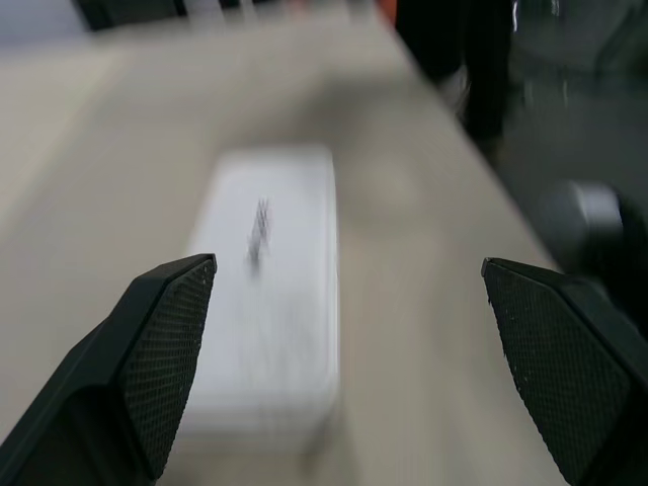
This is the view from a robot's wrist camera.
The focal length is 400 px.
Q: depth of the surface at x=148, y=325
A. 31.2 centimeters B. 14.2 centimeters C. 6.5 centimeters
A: C.
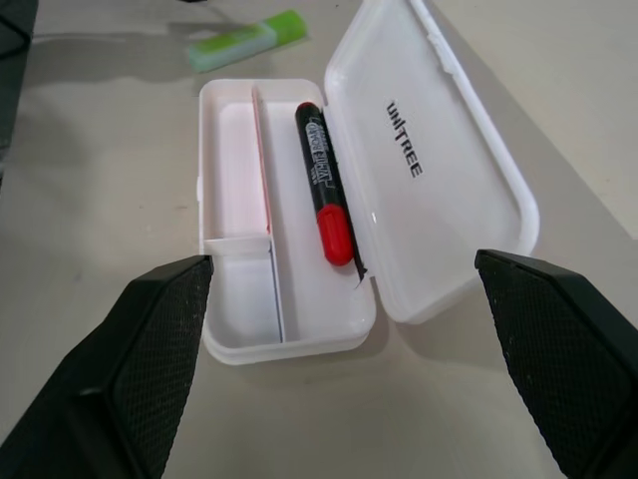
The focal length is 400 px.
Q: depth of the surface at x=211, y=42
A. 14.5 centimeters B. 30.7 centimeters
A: B.
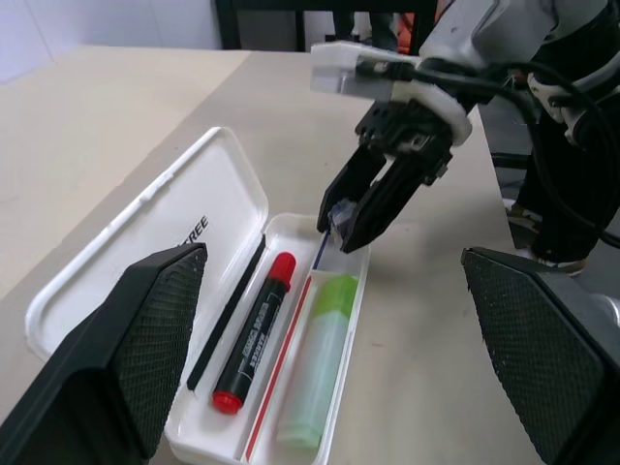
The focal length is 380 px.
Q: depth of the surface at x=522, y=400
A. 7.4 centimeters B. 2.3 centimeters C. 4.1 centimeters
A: A.
